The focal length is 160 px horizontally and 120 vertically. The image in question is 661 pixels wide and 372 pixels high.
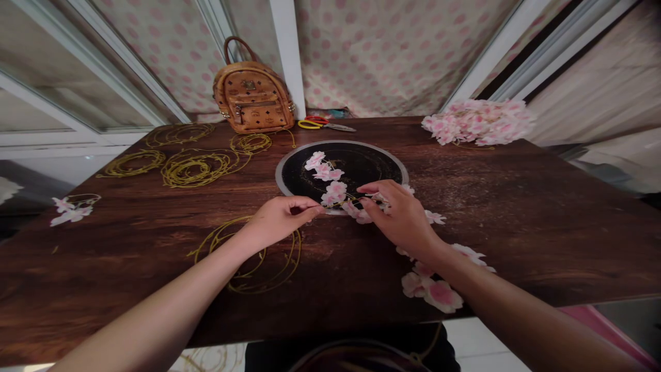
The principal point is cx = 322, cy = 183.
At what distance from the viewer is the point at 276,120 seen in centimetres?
47.8

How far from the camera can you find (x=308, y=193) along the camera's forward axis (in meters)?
0.342

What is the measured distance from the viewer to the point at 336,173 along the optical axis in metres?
0.366

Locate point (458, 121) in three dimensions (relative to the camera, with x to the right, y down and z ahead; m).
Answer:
(0.390, -0.236, 0.463)

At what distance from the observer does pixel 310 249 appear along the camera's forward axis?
26.3cm

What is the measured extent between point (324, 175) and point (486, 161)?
0.433 meters

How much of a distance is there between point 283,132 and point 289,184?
0.932 feet

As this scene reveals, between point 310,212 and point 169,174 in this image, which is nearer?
point 310,212

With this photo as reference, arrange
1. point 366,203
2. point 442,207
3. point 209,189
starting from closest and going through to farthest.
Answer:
point 366,203, point 442,207, point 209,189

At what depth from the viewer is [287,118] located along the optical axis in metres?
0.504

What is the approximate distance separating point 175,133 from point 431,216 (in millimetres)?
772

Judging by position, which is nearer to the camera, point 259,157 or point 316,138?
point 259,157

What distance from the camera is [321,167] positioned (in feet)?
1.250

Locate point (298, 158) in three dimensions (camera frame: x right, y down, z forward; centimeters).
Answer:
(-6.5, -9.2, 43.1)

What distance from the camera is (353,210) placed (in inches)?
11.33

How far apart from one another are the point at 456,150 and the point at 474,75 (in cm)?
38.5

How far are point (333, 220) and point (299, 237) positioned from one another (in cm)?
7.3

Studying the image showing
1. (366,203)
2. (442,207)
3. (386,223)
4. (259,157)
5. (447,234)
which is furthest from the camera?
(259,157)

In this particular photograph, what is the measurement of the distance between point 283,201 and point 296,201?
2.4 cm

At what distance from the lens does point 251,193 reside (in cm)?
34.5

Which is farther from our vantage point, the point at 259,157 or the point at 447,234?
the point at 259,157

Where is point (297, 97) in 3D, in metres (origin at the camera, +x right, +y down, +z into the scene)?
(-0.083, -0.371, 0.522)

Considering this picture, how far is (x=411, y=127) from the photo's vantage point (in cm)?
56.1
